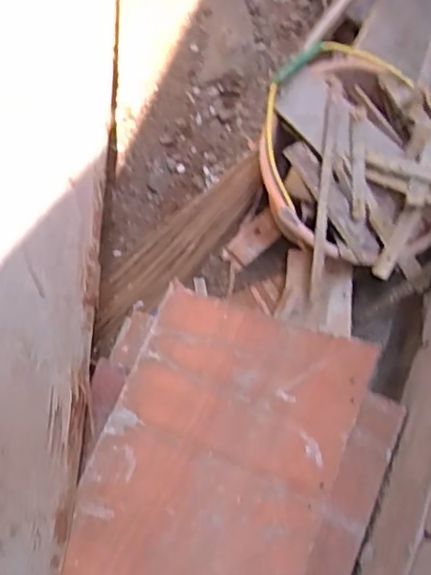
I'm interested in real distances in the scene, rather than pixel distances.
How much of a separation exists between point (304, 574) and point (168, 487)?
20.1 centimetres

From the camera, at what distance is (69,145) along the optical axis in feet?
3.039

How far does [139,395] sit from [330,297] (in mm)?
374

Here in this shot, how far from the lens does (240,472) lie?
745mm

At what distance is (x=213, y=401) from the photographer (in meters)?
0.785

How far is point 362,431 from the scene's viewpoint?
77.5 cm

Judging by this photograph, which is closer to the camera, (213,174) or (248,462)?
(248,462)

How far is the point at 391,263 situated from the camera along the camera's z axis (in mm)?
896

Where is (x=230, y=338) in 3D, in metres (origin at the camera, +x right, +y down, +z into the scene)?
(0.021, 0.074, 0.836)

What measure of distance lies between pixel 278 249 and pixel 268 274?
51 mm

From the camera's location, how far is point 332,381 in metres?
0.795

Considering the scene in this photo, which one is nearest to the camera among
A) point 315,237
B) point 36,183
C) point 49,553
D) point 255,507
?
point 49,553

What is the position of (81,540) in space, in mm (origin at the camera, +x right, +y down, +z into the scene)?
(-175, 329, 717)

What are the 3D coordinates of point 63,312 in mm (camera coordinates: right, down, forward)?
(-211, 36, 792)

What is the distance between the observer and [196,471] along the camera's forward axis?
748 mm

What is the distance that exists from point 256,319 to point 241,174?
1.437ft

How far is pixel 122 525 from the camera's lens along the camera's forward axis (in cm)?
72.3

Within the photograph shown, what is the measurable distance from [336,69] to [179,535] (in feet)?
2.442

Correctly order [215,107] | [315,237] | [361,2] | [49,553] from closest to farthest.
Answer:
[49,553] → [315,237] → [361,2] → [215,107]

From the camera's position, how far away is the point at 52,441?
70.6 centimetres

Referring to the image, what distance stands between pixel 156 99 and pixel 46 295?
69.2 cm

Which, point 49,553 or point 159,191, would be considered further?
point 159,191
